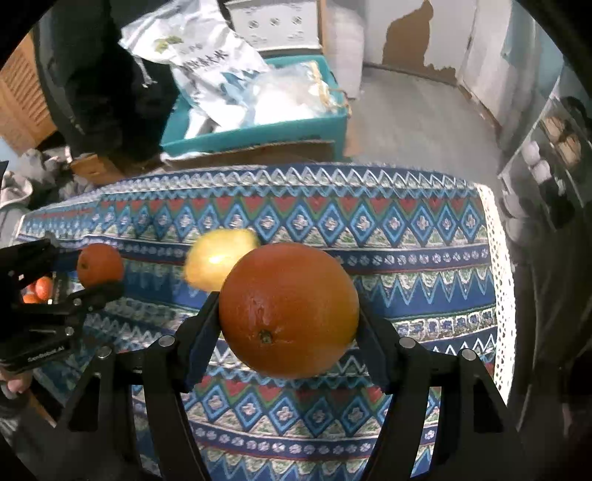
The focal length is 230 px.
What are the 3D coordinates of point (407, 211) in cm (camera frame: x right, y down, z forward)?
(14.0, -3.3, 23.7)

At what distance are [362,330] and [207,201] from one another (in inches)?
9.26

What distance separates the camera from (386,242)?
23.6 cm

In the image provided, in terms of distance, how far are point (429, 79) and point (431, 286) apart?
1564mm

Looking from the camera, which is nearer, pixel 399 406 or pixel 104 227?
pixel 399 406

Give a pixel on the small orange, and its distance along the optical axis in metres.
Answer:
(100, 265), 0.135 metres

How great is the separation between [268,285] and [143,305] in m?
0.23

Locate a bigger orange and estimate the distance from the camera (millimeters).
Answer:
(289,296), 86 millimeters

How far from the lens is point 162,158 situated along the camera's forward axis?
409mm

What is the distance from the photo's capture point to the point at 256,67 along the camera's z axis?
1.337 ft

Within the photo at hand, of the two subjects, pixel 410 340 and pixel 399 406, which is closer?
pixel 399 406

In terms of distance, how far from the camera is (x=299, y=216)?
0.26 metres

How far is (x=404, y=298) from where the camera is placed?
21.2 centimetres

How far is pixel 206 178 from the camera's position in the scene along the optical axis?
270 mm

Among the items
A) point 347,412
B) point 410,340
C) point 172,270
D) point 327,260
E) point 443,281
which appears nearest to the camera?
point 410,340

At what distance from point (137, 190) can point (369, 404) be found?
40.0 cm

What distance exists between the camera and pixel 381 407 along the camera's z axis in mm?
168

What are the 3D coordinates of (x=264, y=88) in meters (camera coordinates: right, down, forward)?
(-0.040, -0.275, 0.352)

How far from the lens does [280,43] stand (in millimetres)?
422
